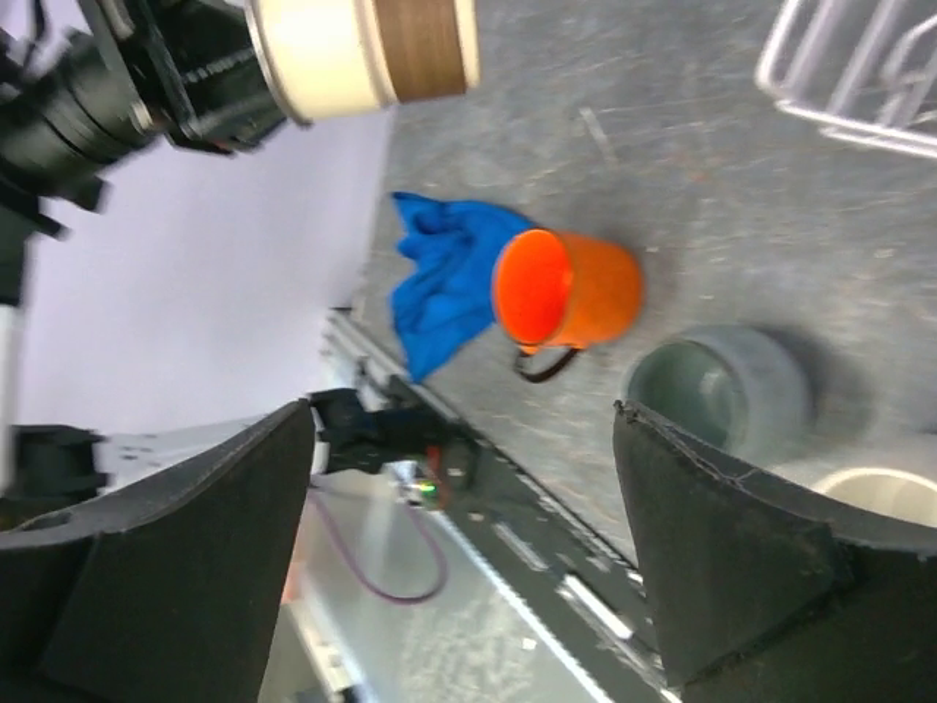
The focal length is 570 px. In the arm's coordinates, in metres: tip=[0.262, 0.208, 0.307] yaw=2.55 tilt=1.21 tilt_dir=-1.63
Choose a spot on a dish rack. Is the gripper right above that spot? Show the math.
Dish rack: at (844, 65)
Spot straight below the gripper: (871, 397)
Offset right in the image ≈ -0.005 m
Offset up in the image ≈ 0.196 m
Image right, in the arm's axes = (cos(yaw), sin(yaw)) = (cos(2.55), sin(2.55)) = (-0.830, 0.558)
Image up, in the arm's axes = (-sin(yaw), cos(yaw)) = (-0.558, -0.830)
Move = offset right × image right + offset up × image up = -0.005 × (-0.830, 0.558) + 0.196 × (-0.558, -0.830) = (-0.105, -0.165) m
Goal = tip + move = (0.262, 0.208) + (-0.105, -0.165) = (0.157, 0.043) m
Distance to move = √((-0.105)² + (-0.165)²) = 0.196 m
Lined up (within 0.02 m)? 0.196 ≥ 0.02, so no
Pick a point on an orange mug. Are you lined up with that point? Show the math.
Orange mug: at (571, 284)
Spot straight below the gripper: (871, 397)
Offset right in the image ≈ -0.149 m
Offset up in the image ≈ 0.076 m
Image right, in the arm's axes = (cos(yaw), sin(yaw)) = (cos(2.55), sin(2.55)) = (-0.830, 0.558)
Image up, in the arm's axes = (-sin(yaw), cos(yaw)) = (-0.558, -0.830)
Move = offset right × image right + offset up × image up = -0.149 × (-0.830, 0.558) + 0.076 × (-0.558, -0.830) = (0.081, -0.146) m
Goal = tip + move = (0.262, 0.208) + (0.081, -0.146) = (0.343, 0.062) m
Distance to move = √(0.081² + (-0.146)²) = 0.167 m
Lined up (within 0.02 m)? 0.167 ≥ 0.02, so no
